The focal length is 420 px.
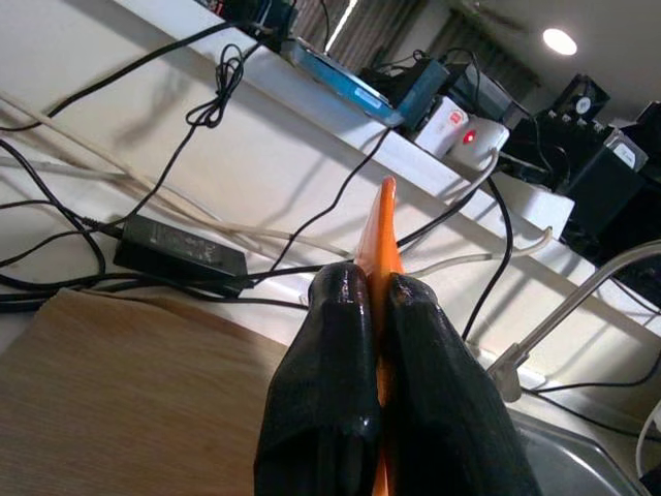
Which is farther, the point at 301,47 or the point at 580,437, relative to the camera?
the point at 580,437

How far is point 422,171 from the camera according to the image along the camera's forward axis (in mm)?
476

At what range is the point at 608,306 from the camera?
664 mm

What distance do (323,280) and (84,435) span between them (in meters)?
0.256

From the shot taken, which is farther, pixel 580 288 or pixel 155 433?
pixel 580 288

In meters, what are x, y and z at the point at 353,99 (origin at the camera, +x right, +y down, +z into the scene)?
(0.019, -0.139, 0.389)

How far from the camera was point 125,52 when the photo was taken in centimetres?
39.1

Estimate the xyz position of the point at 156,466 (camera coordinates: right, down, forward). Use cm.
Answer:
(-11.4, 14.0, 27.0)

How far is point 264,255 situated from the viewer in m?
0.499

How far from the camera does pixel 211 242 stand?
0.477m

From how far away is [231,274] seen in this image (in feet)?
1.492

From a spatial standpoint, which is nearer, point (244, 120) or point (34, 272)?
point (34, 272)

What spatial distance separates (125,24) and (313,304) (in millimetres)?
415

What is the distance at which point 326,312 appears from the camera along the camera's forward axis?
0.074m

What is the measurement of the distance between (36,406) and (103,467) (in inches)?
2.26

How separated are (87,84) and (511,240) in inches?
18.19

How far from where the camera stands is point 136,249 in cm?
40.5

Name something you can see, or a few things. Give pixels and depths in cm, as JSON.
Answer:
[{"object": "power brick", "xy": [182, 253], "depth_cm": 43.0}]
